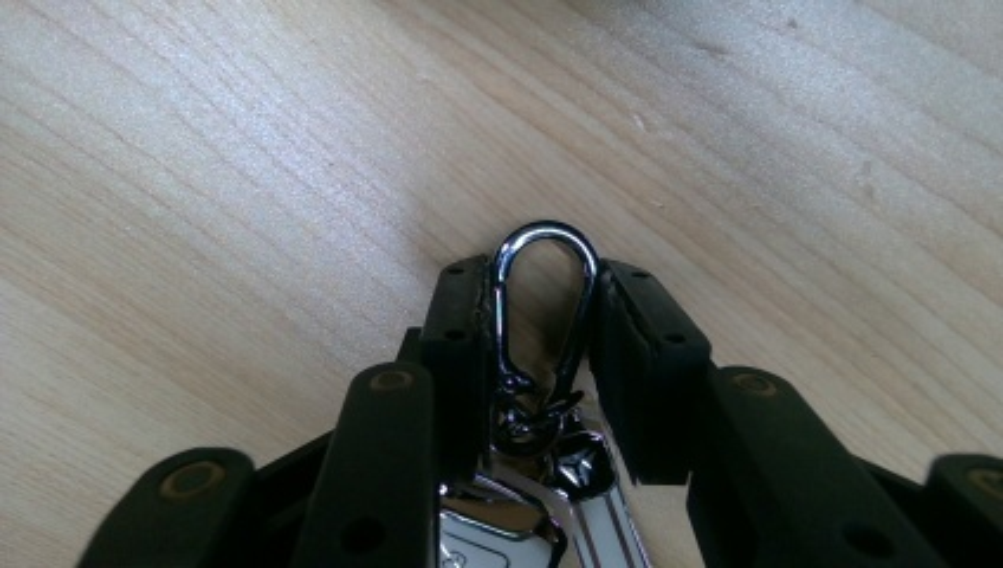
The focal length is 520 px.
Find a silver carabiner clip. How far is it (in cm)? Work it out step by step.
Location: (528, 427)
Edges: (534, 454), (546, 220)
Size in pixels = sqrt((546 - 534)**2 + (454 - 220)**2) = 234 px
True size ~ 4.4 cm
Distance = focal length * true size / size in pixels = 520 * 4.4 / 234 = 9.8 cm
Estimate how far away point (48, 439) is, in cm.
11.9
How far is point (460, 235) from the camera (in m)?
0.103
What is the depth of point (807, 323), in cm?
10.9
